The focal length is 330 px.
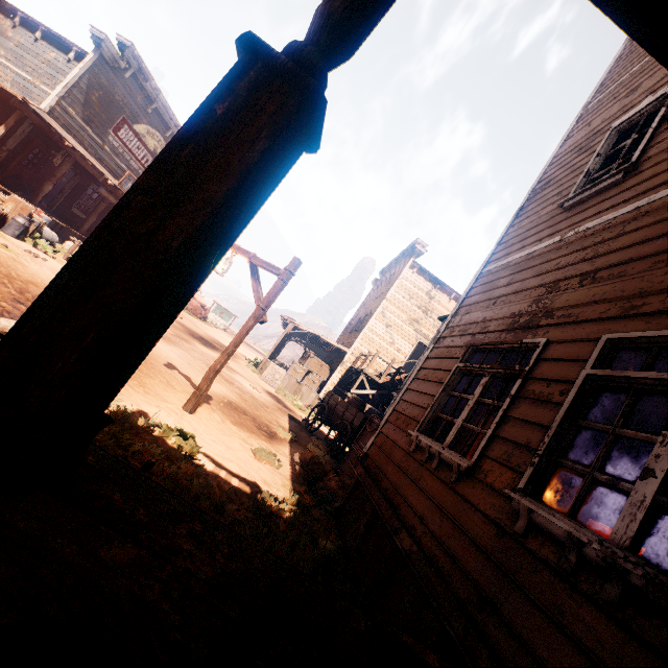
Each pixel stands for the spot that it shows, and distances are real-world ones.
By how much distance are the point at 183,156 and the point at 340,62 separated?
81 cm

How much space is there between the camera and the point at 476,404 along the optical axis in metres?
3.83

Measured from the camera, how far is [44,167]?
17094 mm

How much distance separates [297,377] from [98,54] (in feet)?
55.5

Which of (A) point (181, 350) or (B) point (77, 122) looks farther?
(B) point (77, 122)

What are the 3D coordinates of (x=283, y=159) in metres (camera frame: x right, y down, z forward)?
(-0.20, -0.68, 1.31)

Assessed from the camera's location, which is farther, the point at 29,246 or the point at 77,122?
the point at 77,122

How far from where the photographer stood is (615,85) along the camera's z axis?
595cm

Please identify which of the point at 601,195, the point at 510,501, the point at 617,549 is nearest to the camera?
the point at 617,549

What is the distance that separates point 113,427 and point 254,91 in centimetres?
364

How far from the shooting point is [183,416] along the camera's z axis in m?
5.52

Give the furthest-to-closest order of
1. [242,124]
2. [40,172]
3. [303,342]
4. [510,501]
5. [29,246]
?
[303,342], [40,172], [29,246], [510,501], [242,124]

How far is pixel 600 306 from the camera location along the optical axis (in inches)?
117

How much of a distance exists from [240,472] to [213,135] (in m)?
4.73

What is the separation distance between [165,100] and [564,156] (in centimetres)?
1882

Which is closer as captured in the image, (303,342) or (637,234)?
(637,234)

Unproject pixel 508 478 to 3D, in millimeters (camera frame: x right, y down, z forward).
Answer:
(1411, 1167, 2695)

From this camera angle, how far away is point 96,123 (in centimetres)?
1509

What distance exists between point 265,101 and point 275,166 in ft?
0.67

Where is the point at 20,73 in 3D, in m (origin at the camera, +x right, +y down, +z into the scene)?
(-12.53, -10.40, 13.34)

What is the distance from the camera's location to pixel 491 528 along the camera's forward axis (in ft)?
8.38

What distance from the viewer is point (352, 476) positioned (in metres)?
7.68

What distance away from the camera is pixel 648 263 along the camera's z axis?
2809 mm
